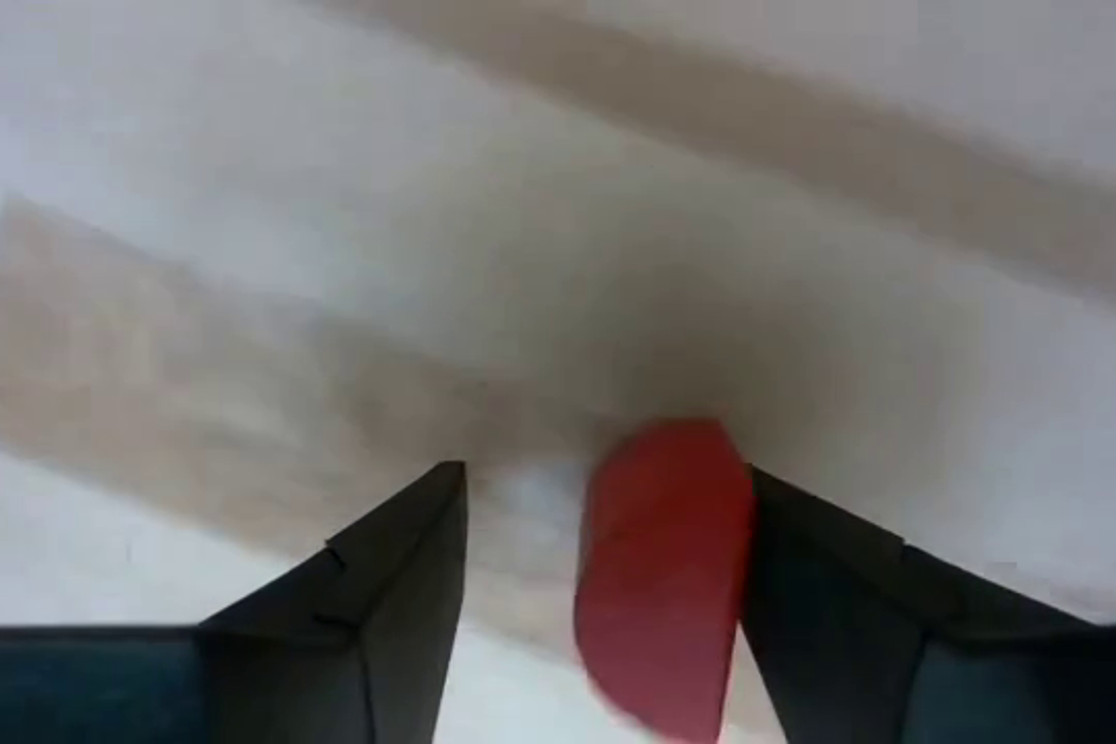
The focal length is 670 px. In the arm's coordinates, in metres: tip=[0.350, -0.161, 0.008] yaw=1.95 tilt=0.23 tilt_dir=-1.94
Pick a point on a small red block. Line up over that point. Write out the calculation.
Small red block: pixel (664, 579)
Going straight down, the gripper lands at: (588, 494)
Offset right in the image ≈ 0.012 m
Offset up in the image ≈ -0.003 m
Image right, in the arm's axes = (cos(yaw), sin(yaw)) = (cos(1.95), sin(1.95)) = (-0.370, 0.929)
Image up, in the arm's axes = (-sin(yaw), cos(yaw)) = (-0.929, -0.370)
Move = offset right × image right + offset up × image up = 0.012 × (-0.370, 0.929) + (-0.003) × (-0.929, -0.370) = (-0.002, 0.012) m
New position = tip + move = (0.350, -0.161) + (-0.002, 0.012) = (0.348, -0.149) m
Distance to move = √((-0.002)² + 0.012²) = 0.012 m
Lined up before moving (within 0.02 m)? 0.012 < 0.02, so yes
